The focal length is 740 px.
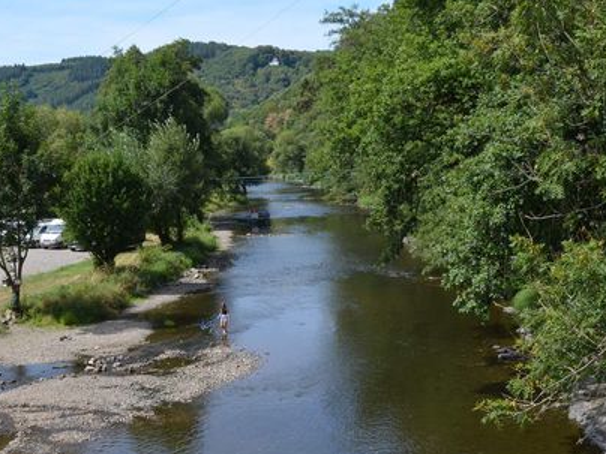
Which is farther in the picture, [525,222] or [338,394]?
[338,394]

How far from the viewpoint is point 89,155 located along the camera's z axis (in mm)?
46264

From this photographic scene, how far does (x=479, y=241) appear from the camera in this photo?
2111 cm

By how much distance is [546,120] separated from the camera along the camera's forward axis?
674 inches

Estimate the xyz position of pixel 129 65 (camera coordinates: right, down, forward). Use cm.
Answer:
(-1615, -1513, 6916)

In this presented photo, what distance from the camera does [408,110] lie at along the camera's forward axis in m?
29.9

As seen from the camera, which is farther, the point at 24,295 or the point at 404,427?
the point at 24,295

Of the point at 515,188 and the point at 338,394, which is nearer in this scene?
the point at 515,188

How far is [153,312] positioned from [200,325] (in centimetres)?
444

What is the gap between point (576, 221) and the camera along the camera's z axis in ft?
66.0

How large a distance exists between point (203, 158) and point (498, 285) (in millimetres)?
44899

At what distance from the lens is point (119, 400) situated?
27.2 metres

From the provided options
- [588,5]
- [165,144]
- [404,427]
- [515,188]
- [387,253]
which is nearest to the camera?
[588,5]

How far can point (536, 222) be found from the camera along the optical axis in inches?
837

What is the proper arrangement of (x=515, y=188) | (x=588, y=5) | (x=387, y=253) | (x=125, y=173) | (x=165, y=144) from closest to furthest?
(x=588, y=5), (x=515, y=188), (x=387, y=253), (x=125, y=173), (x=165, y=144)

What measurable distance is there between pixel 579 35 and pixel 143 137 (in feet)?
178

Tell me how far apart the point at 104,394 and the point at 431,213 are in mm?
14566

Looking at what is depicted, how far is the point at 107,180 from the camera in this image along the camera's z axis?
4451cm

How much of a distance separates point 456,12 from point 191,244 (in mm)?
42185

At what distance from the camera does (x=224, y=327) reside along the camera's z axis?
36.5 meters

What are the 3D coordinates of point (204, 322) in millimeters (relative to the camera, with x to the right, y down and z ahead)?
(-5168, 5058, 38980)

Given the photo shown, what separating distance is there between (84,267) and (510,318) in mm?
28455

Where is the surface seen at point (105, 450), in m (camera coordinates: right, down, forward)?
(-6.09, 6.91, 22.96)
